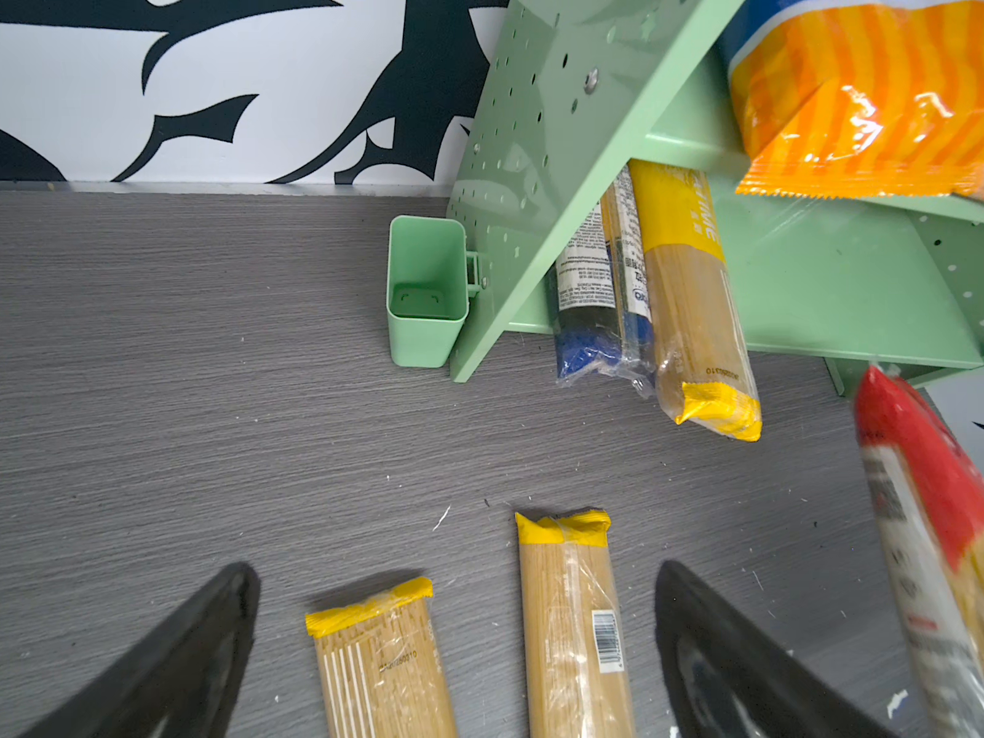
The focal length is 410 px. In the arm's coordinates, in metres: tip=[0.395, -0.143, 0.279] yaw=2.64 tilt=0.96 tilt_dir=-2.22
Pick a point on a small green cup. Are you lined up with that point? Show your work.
Small green cup: pixel (429, 247)
Where the gripper would land if lowered straight down: (378, 583)
Offset right in the image ≈ 0.022 m
Offset up in the image ≈ 0.249 m
Image right, in the arm's axes = (cos(yaw), sin(yaw)) = (cos(2.64), sin(2.64)) = (-0.877, 0.481)
Image up, in the arm's axes = (-sin(yaw), cos(yaw)) = (-0.481, -0.877)
Move = offset right × image right + offset up × image up = 0.022 × (-0.877, 0.481) + 0.249 × (-0.481, -0.877) = (-0.139, -0.208) m
Target = tip + move = (0.395, -0.143) + (-0.139, -0.208) = (0.256, -0.351) m
Length of the move = √((-0.139)² + (-0.208)²) = 0.250 m
Lined up (within 0.02 m)? 0.250 ≥ 0.02, so no
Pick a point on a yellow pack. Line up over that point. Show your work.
Yellow pack: pixel (880, 93)
Where the gripper would land if lowered straight down: (378, 583)
Offset right in the image ≈ 0.148 m
Offset up in the image ≈ 0.145 m
Image right, in the arm's axes = (cos(yaw), sin(yaw)) = (cos(2.64), sin(2.64)) = (-0.877, 0.481)
Image up, in the arm's axes = (-sin(yaw), cos(yaw)) = (-0.481, -0.877)
Move = offset right × image right + offset up × image up = 0.148 × (-0.877, 0.481) + 0.145 × (-0.481, -0.877) = (-0.200, -0.056) m
Target = tip + move = (0.395, -0.143) + (-0.200, -0.056) = (0.195, -0.199) m
Length of the move = √((-0.200)² + (-0.056)²) = 0.208 m
Lined up already (within 0.02 m)? 0.208 ≥ 0.02, so no
